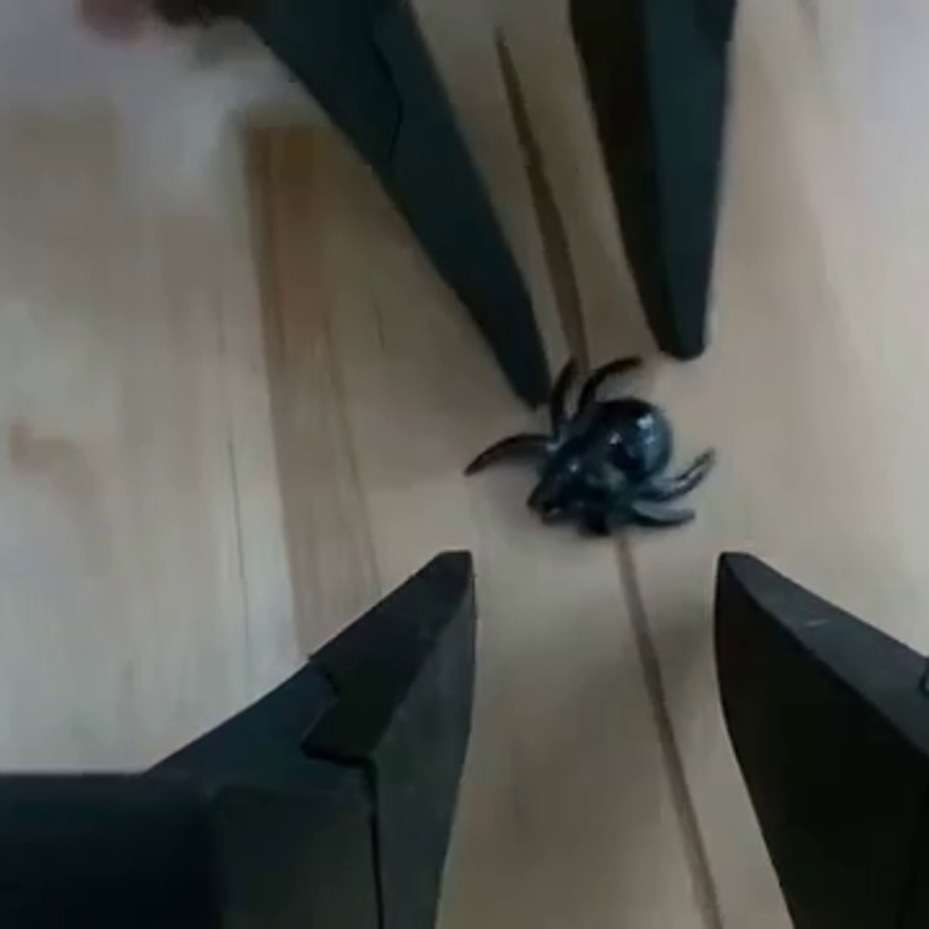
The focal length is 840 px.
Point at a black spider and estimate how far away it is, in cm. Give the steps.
Position in the image: (602, 455)
Edges: (550, 414), (665, 525)
Span in the image = sqrt((665 - 550)**2 + (525 - 414)**2) = 160 px
True span ~ 2.2 cm
Distance from the camera = focal length * true span / span in the image = 840 * 2.2 / 160 = 11.6 cm
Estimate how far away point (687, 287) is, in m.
0.11
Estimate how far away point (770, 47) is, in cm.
14.4
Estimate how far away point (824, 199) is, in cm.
13.5
